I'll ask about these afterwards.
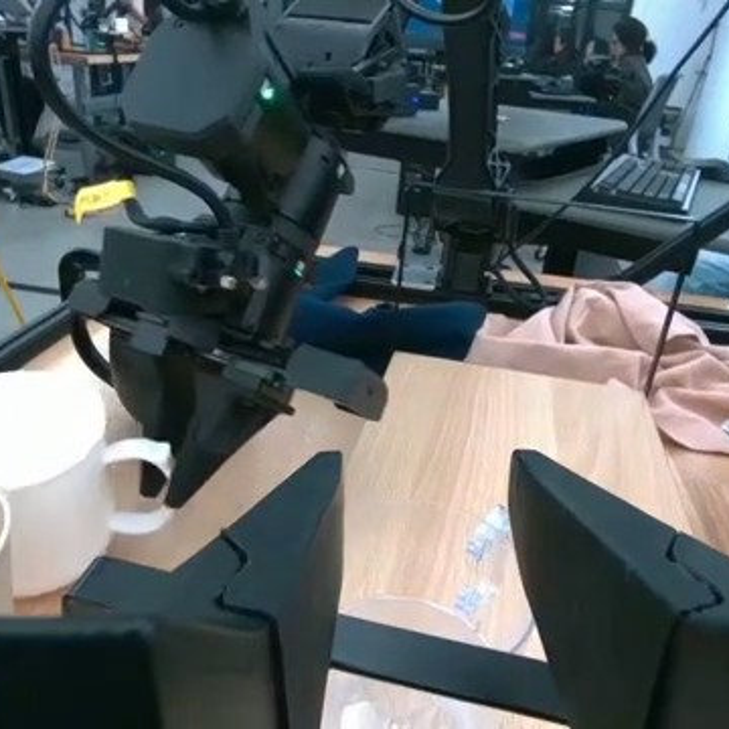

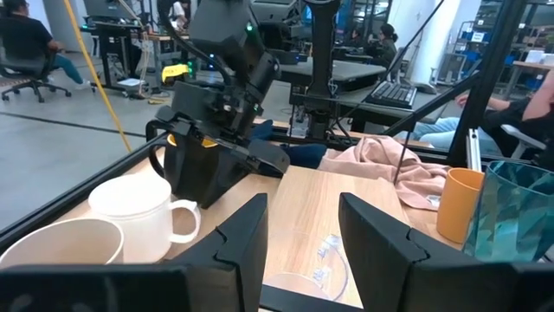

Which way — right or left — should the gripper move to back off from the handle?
right
